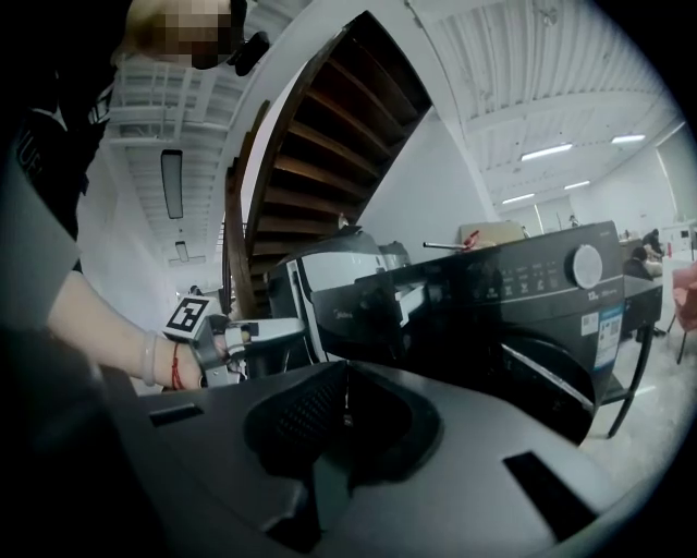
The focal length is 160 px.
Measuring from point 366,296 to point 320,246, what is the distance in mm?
562

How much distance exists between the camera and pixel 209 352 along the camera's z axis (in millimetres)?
143

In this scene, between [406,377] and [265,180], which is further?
[265,180]

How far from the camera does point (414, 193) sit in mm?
1606

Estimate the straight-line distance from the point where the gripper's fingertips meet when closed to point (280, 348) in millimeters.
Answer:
142

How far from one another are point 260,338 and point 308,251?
2.024 feet

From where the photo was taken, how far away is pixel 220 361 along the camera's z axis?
0.486 feet

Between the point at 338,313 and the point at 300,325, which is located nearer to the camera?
the point at 300,325

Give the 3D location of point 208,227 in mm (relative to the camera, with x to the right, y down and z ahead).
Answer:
(-2713, -1047, 2482)

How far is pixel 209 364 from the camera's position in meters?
0.14

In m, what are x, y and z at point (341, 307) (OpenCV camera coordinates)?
(-0.014, 0.043, 0.269)

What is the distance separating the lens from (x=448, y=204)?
1451 millimetres

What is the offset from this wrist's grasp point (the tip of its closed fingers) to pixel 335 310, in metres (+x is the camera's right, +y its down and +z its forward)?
(-0.017, -0.004, 0.173)

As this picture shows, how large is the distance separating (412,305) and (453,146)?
2036mm

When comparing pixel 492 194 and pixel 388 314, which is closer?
pixel 388 314

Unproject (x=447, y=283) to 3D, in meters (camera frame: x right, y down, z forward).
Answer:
(0.178, 0.004, 0.274)

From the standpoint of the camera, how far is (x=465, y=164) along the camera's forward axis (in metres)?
1.26

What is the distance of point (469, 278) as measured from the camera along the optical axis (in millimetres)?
245

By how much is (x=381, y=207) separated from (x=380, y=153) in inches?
24.32

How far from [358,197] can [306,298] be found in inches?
60.40

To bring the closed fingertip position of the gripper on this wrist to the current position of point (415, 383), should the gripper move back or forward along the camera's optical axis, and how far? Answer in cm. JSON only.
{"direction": "back", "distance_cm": 3.1}

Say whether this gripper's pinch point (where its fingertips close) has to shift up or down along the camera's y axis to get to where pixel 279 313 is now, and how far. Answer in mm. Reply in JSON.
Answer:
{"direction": "down", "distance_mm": 129}

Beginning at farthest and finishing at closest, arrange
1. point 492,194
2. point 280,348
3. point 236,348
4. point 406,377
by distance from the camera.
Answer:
point 492,194
point 280,348
point 236,348
point 406,377

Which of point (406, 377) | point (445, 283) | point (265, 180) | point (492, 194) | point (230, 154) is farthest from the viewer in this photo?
point (492, 194)

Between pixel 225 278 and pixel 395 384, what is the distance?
264.6 centimetres

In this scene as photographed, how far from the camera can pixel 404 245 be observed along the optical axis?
5.856ft

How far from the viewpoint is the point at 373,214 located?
192.0cm
